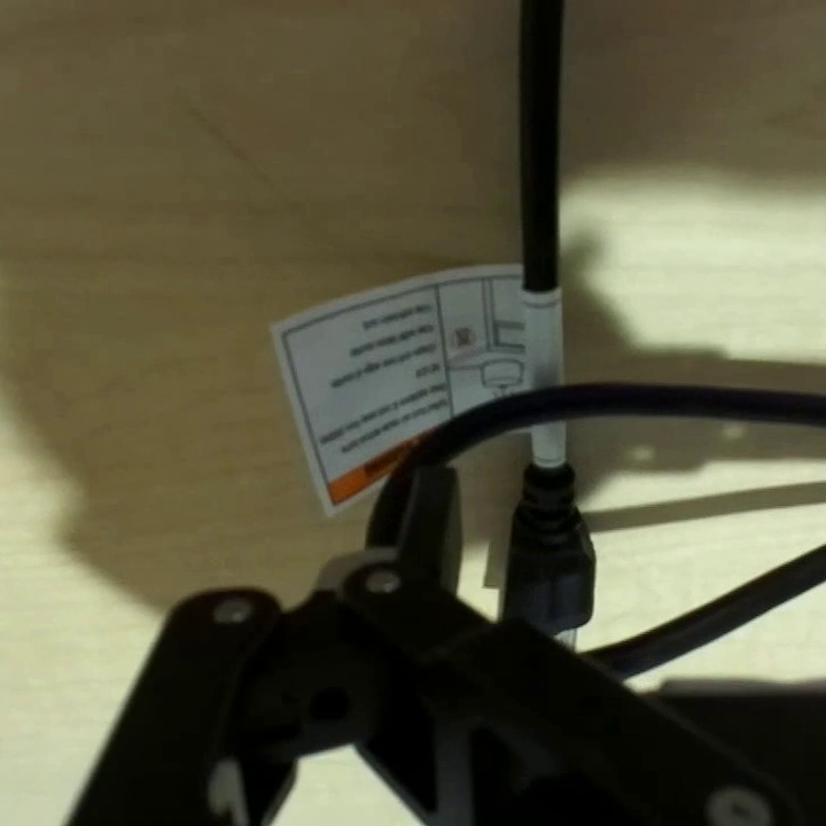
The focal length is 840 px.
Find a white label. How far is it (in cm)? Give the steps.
Location: (399, 353)
Edge pixels: (295, 418), (524, 349)
Apparent size = sqrt((524 - 295)^2 + (418 - 349)^2) = 239 px
Real size ≈ 5.5 cm
Depth = focal length * real size / apparent size = 840 * 5.5 / 239 = 19.3 cm
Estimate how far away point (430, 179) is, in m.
0.175
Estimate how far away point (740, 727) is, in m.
0.090
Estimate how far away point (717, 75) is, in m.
0.163
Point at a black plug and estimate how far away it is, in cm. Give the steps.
Location: (553, 554)
Edge pixels: (508, 547), (594, 552)
Apparent size = sqrt((594 - 508)^2 + (552 - 547)^2) = 86 px
Real size ≈ 2.1 cm
Depth = focal length * real size / apparent size = 840 * 2.1 / 86 = 20.5 cm
